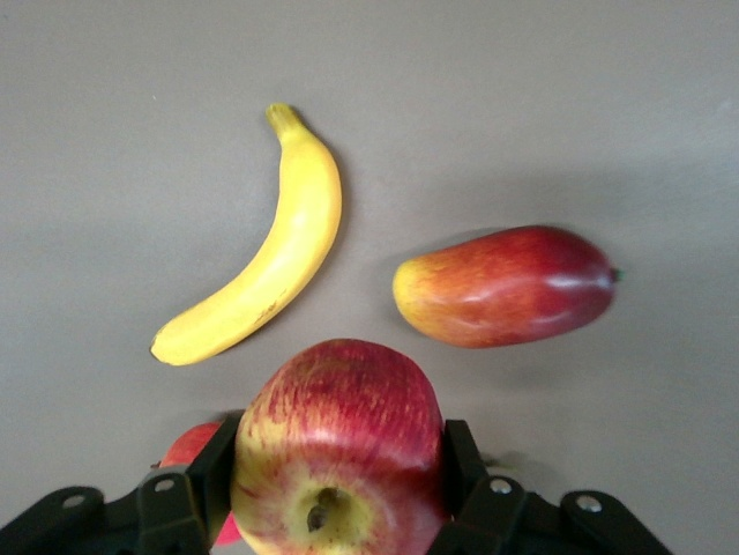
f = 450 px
If a cord tied at the lens exactly reached the yellow banana, would it be too short for the apple? no
If you trim the photo inward from its right edge, which gets cut off first, the dark-red-and-orange elongated fruit at 505,286 or the apple? the dark-red-and-orange elongated fruit
If this photo were flipped top-to-bottom, would the apple appear to the left or right of the dark-red-and-orange elongated fruit at 505,286? left
A robot must reject the incorrect claim about distance to the camera. Which does it reject: the apple is nearer or the dark-red-and-orange elongated fruit at 505,286 is nearer? the dark-red-and-orange elongated fruit is nearer
